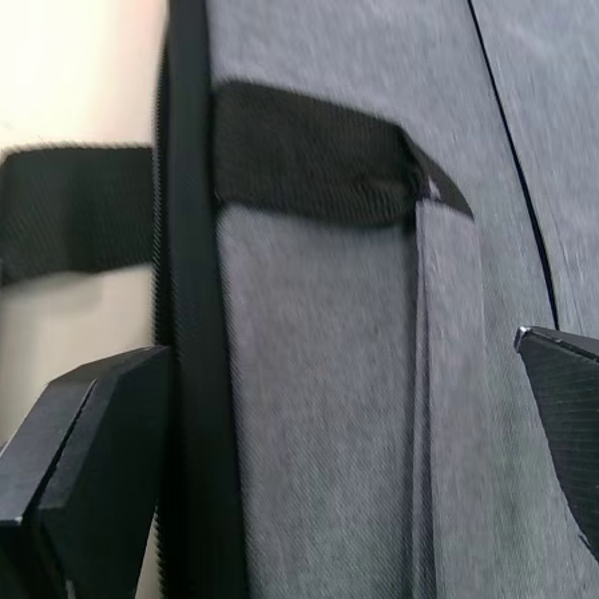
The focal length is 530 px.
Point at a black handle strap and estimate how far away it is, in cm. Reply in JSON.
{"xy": [313, 161], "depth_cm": 12.6}
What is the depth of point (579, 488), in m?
0.085
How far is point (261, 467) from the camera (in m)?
0.100
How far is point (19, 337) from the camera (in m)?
0.113
